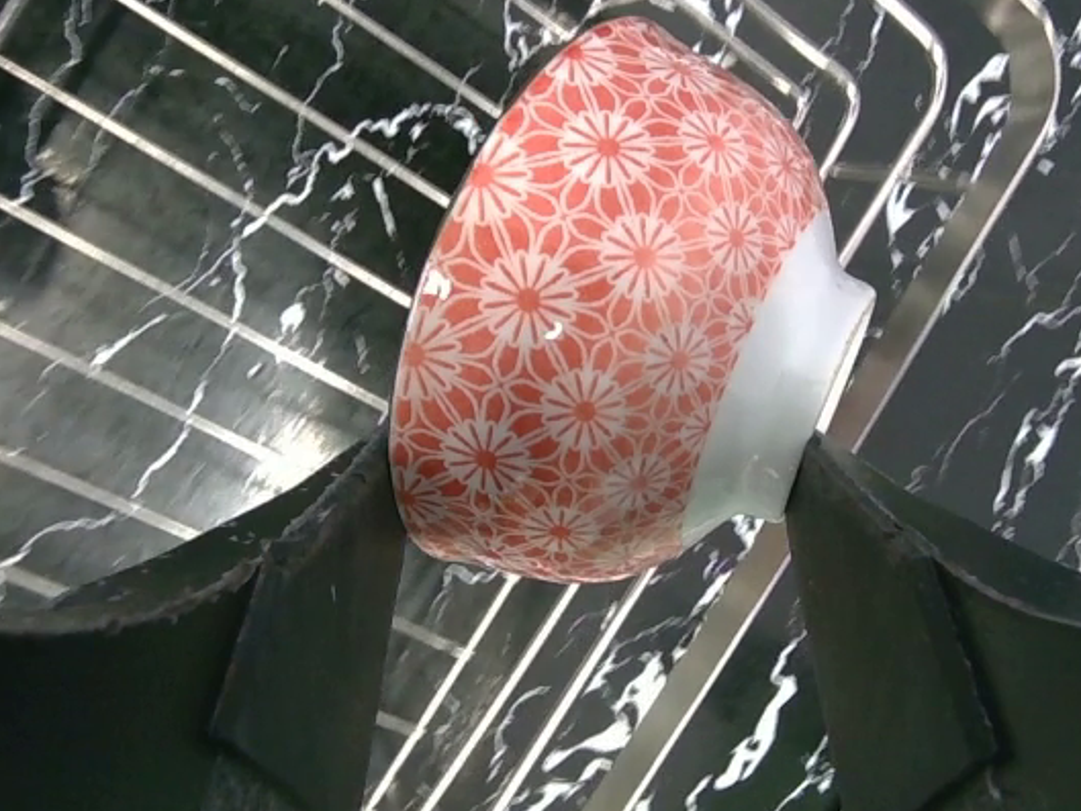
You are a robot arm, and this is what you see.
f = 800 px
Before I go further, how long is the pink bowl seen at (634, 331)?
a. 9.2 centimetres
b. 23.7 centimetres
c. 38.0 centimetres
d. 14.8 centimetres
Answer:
a
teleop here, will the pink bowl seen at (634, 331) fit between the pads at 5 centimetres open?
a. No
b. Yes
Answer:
a
